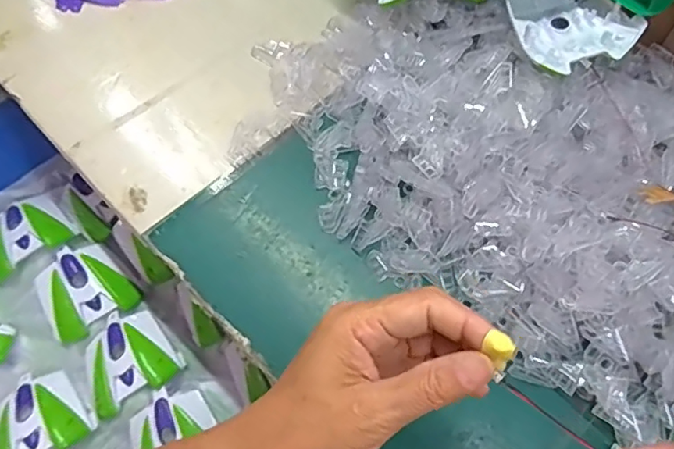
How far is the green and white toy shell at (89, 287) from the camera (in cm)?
60.7
